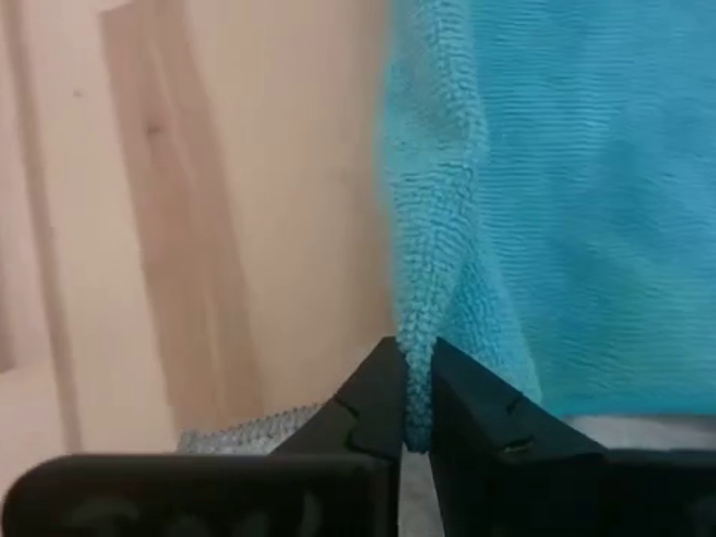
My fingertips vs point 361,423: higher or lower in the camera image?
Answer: higher
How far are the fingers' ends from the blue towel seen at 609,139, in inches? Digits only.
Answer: 4.2
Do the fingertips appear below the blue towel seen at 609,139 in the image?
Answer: yes
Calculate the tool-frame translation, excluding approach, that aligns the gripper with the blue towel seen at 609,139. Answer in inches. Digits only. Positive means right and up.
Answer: 2.8, 1.6
